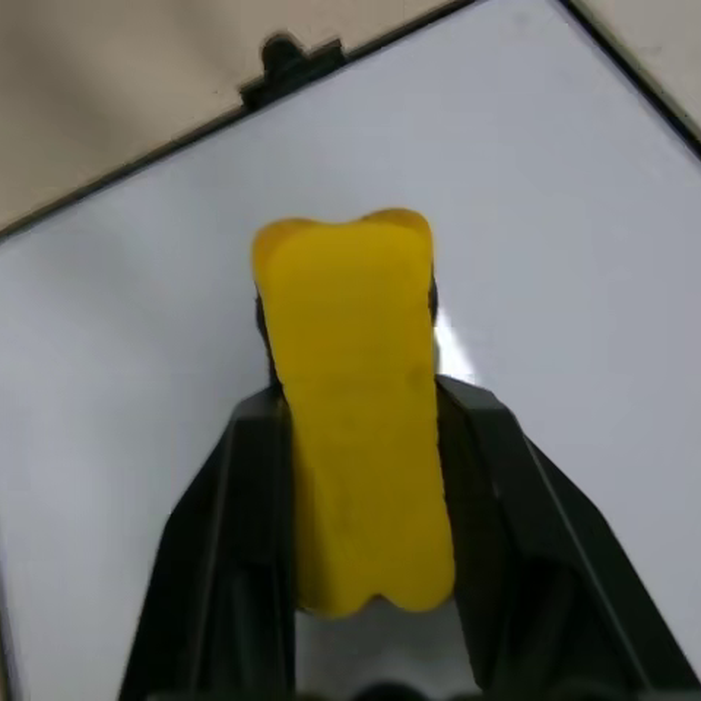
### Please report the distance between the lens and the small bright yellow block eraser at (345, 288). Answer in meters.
About 0.093 meters

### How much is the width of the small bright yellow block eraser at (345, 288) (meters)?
About 0.022 meters

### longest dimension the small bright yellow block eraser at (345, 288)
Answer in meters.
About 0.058 meters

